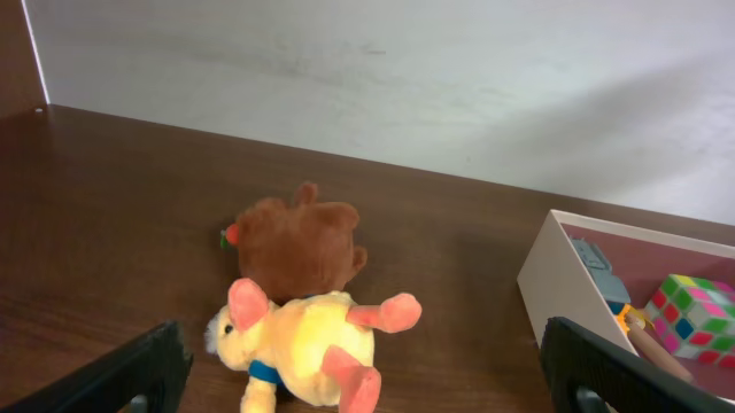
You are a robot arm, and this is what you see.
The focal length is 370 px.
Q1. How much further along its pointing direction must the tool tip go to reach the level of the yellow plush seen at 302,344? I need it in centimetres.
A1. 9.0

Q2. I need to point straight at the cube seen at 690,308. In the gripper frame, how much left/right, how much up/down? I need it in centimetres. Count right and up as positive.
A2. [+29.3, -15.7]

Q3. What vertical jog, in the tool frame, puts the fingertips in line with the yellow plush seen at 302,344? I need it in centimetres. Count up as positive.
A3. -9.7

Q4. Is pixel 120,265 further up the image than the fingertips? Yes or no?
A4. yes

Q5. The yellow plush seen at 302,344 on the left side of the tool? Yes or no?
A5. yes

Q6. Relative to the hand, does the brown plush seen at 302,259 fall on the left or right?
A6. left

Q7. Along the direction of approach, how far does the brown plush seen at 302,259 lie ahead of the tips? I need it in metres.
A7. 0.171

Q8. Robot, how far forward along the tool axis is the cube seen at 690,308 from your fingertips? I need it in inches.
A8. 7.5

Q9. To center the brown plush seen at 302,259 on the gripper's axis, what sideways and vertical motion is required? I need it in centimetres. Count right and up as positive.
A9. [-5.1, -9.2]

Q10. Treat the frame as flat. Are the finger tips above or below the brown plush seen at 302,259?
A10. below

